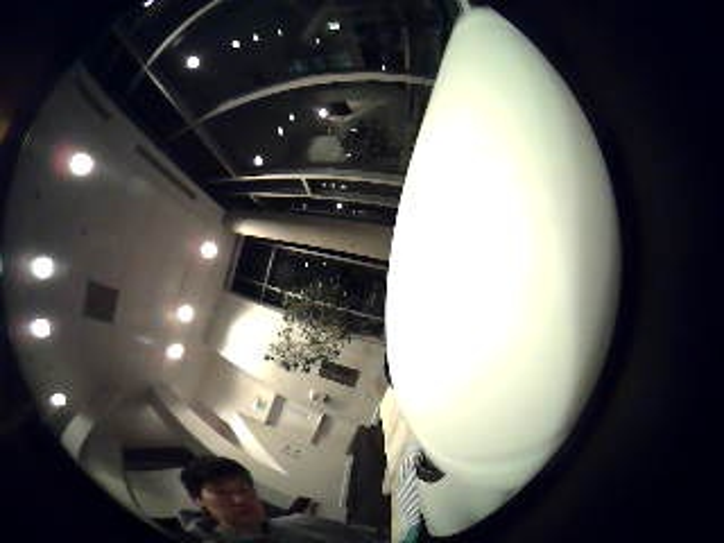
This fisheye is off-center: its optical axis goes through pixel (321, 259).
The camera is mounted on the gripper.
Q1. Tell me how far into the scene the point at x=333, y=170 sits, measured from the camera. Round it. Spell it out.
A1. Two hundred seven centimetres.

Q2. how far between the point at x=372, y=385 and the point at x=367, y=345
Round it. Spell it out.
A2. Seventy-two centimetres.

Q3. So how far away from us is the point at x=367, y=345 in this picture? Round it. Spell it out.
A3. Two hundred seventy-six centimetres.

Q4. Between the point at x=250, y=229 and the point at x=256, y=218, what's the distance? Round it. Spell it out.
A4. Twenty-six centimetres.

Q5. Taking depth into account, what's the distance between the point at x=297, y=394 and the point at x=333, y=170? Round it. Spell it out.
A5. Three hundred fifty-eight centimetres.

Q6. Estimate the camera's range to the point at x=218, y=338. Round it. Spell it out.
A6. Three hundred twelve centimetres.

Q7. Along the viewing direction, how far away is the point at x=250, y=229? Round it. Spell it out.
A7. Three hundred one centimetres.

